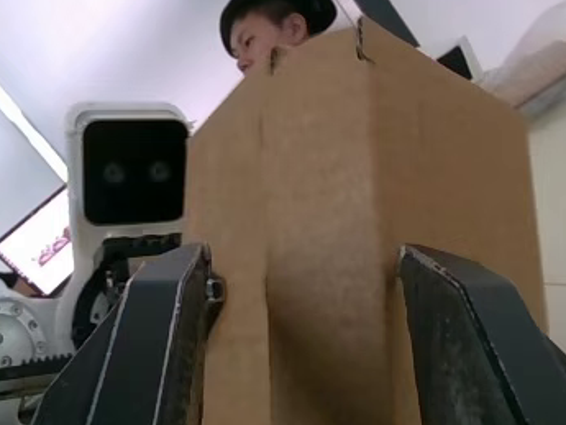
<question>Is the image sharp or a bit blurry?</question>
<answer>A bit blurry</answer>
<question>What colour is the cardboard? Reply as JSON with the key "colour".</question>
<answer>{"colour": "brown"}</answer>
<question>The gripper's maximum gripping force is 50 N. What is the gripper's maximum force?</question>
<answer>50 N</answer>
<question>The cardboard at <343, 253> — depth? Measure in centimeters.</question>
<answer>9.9</answer>
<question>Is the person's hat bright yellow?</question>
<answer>No, the person's hat is black.</answer>
